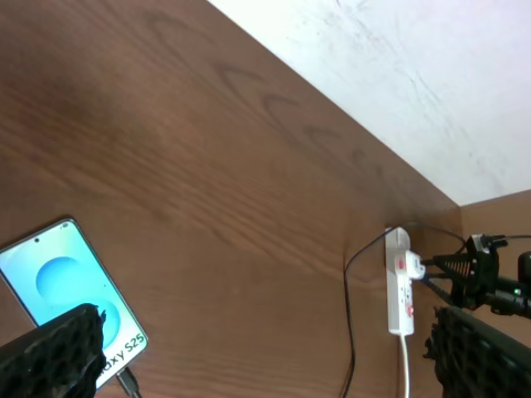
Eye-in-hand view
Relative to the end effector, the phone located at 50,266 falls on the left.
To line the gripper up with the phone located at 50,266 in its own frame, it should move 7.4in to the left and 4.6in down.
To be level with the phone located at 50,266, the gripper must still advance 7.1in.
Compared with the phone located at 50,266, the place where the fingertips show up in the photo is lower.
